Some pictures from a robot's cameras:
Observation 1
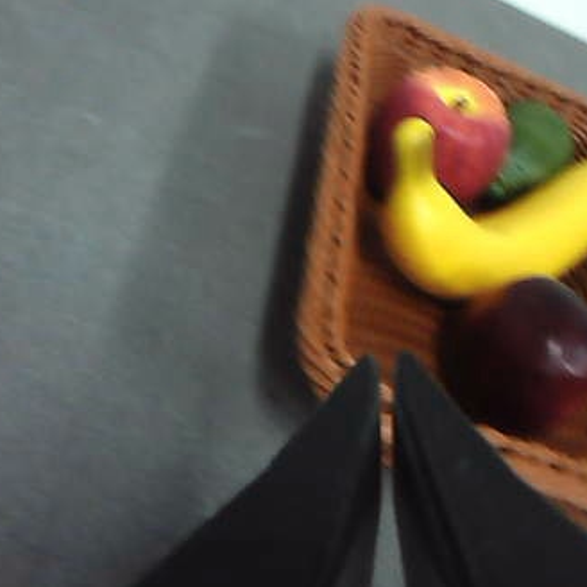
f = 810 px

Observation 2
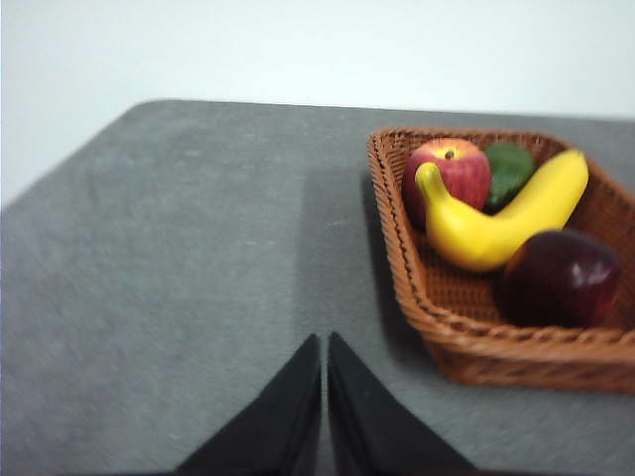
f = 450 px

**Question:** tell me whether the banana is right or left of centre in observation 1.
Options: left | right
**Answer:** right

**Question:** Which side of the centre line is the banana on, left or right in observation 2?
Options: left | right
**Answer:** right

